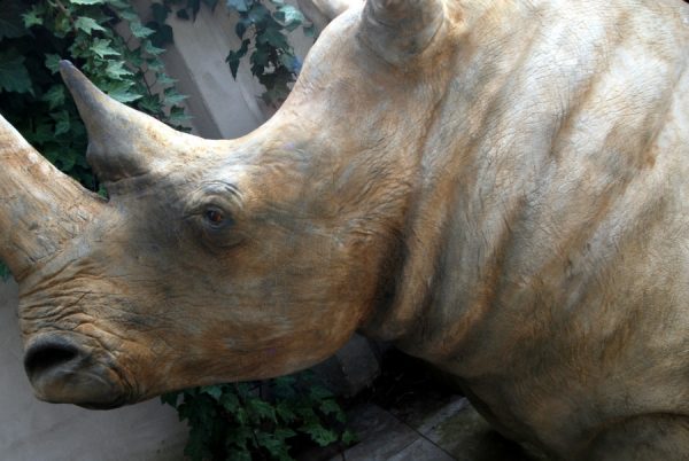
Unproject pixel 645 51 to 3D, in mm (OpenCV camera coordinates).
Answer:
(554, -330, 1355)

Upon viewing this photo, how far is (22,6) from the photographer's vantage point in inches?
94.3

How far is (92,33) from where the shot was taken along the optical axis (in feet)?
7.95

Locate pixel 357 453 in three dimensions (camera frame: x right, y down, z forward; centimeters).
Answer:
(5, 81, 269)

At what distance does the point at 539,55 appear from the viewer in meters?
1.34

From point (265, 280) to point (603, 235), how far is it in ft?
2.00

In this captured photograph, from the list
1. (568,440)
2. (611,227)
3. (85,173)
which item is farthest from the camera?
(85,173)

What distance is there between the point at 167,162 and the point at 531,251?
0.67m

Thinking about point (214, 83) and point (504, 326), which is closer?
point (504, 326)

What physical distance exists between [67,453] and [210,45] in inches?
62.0

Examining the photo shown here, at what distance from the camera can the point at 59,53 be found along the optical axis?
2484 mm

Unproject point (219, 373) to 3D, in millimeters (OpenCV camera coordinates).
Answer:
(-239, 274, 1412)

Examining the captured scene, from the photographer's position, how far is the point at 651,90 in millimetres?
1321

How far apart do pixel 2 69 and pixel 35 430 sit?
4.01 ft

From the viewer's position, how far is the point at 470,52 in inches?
53.8

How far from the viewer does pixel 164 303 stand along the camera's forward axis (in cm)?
133

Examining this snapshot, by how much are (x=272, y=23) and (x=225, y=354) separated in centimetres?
168

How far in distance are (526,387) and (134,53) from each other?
1748 millimetres

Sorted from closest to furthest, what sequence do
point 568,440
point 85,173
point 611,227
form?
point 611,227
point 568,440
point 85,173

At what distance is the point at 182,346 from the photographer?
4.43 feet

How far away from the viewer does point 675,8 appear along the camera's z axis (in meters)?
1.42

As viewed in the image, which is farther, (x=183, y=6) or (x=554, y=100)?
(x=183, y=6)
